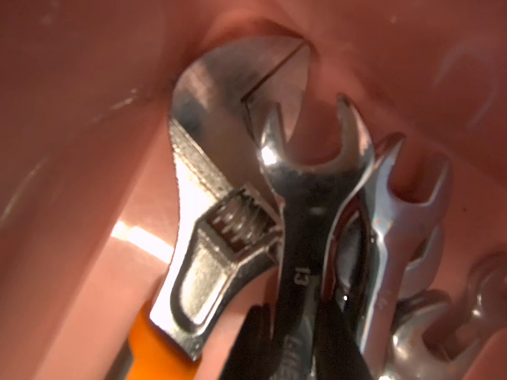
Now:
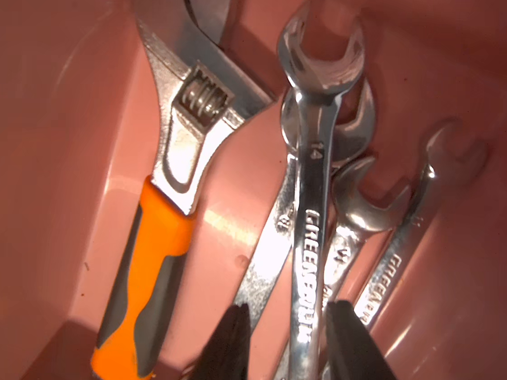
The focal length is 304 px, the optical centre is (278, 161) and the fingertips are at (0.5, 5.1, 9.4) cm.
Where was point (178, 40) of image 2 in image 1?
[222, 151]
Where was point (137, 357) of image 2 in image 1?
out of view
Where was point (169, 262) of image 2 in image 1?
out of view
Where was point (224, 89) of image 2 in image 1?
[271, 214]
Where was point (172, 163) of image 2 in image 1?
[185, 295]
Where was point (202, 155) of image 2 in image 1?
[226, 289]
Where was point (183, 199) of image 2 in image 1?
[191, 342]
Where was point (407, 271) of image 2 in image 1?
out of view
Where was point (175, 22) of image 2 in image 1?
[224, 128]
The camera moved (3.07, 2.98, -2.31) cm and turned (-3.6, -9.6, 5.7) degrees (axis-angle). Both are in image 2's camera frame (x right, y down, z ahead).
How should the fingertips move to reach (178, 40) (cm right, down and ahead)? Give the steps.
Same point in image 1: (222, 151)
Lens distortion: small, but non-square pixels can throw off triangulation
Estimated depth ≈ 9.8 cm
Right of the camera ≈ -3.2 cm
Down from the camera ≈ -3.6 cm
Offset = (right, down, depth) - fingertips = (-3.2, -3.6, 9.8) - (0.5, 5.1, 9.4) = (-3.7, -8.7, 0.4) cm
Between the fingers? no
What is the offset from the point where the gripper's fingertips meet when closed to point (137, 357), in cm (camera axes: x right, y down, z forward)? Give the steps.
Same point in image 1: out of view, so can't triangulate
Estimated depth ≈ 12.7 cm
Right of the camera ≈ -5.9 cm
Down from the camera ≈ 7.7 cm
Offset = (right, down, depth) - fingertips = (-5.9, 7.7, 12.7) - (0.5, 5.1, 9.4) = (-6.4, 2.6, 3.3) cm
Between the fingers? no
